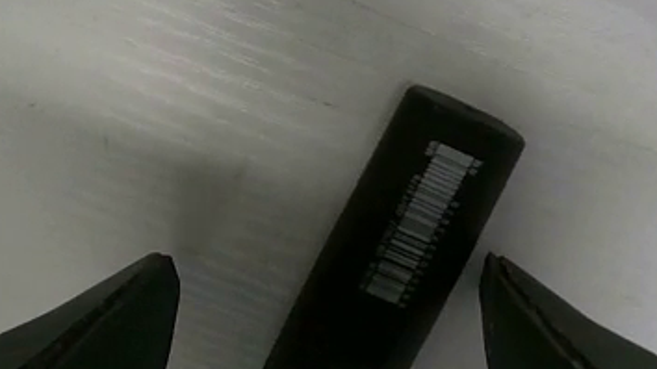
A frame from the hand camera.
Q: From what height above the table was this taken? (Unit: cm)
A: 13.5 cm
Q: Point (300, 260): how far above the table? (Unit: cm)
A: 0.0 cm
